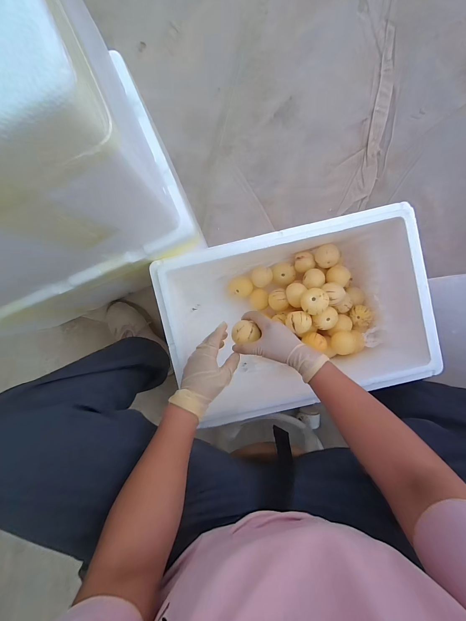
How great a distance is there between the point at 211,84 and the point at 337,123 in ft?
1.09

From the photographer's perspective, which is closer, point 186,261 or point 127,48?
point 186,261

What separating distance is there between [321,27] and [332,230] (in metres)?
0.60

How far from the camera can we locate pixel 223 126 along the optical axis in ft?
2.14

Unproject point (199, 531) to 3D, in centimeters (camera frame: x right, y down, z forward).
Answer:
(-4.0, 26.4, 31.2)

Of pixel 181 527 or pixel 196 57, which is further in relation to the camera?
pixel 196 57

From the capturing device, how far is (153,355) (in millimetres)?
555

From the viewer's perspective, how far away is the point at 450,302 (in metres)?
0.53

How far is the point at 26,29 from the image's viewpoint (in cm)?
12.4

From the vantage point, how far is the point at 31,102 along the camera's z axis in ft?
0.43

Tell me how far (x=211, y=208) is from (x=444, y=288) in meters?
0.55

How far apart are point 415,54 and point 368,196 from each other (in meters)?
0.35

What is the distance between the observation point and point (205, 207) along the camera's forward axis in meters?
0.65

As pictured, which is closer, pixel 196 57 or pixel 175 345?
pixel 175 345

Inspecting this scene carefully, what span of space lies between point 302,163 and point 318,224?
32.8 cm

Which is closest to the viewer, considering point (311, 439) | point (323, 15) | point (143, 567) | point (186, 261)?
point (143, 567)

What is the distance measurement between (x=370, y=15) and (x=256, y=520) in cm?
107.0

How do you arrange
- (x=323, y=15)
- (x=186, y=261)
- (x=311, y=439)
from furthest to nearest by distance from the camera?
(x=323, y=15)
(x=311, y=439)
(x=186, y=261)

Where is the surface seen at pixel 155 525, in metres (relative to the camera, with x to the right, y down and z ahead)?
(-0.085, 0.237, 0.288)

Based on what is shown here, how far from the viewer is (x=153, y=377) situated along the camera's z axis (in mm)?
548

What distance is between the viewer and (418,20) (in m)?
0.63

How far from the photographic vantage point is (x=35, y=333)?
0.70m

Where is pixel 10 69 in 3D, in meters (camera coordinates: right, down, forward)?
(-0.108, -0.117, 0.127)
